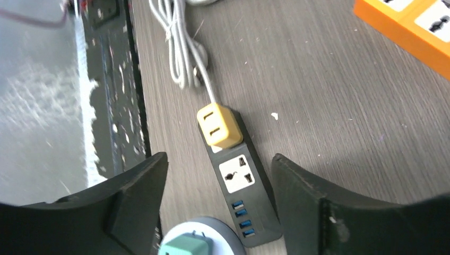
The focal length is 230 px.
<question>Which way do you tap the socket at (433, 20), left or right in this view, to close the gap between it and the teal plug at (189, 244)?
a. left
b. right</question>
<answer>a.</answer>
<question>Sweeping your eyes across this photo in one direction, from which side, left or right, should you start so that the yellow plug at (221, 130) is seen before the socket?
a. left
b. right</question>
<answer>a.</answer>
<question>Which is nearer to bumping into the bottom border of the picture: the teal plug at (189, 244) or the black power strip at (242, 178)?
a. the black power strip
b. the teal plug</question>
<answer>b.</answer>
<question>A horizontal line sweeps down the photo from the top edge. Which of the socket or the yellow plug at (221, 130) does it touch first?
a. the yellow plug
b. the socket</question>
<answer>b.</answer>
